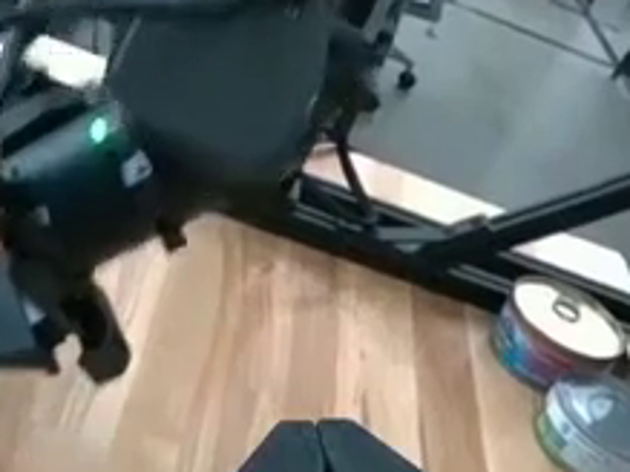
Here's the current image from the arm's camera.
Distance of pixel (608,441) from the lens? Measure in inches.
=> Roughly 23.2 in.
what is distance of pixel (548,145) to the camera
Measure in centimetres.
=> Approximately 360.6 cm.
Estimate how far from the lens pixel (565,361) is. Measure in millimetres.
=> Estimated at 641 mm.
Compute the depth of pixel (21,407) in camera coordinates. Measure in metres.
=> I'd say 0.462 m.
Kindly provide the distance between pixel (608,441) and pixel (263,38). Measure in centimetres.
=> Just about 40.7 cm.
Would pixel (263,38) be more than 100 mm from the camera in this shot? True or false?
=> true
